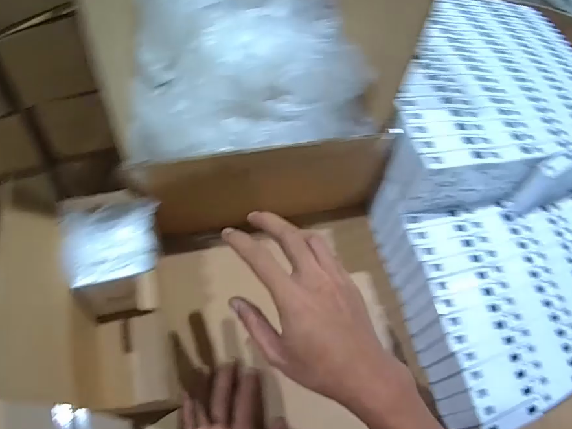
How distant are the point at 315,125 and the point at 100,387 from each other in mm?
375

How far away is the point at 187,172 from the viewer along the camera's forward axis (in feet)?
1.28

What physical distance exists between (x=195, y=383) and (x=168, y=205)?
0.20 meters

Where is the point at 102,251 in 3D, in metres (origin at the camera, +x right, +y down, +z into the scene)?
(-0.181, 0.035, 0.362)

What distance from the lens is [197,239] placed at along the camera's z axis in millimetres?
467

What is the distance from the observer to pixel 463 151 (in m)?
0.40

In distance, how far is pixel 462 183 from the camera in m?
0.42

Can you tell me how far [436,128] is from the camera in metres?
0.41

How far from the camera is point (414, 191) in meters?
0.43

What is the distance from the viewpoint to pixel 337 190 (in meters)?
0.48

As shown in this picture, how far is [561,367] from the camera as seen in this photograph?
1.183 ft

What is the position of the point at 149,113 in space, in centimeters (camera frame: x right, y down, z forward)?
(-13.8, -10.3, 37.8)

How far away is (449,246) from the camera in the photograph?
43.3 centimetres

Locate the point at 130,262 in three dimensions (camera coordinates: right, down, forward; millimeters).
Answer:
(-150, 45, 363)

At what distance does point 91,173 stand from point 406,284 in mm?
409
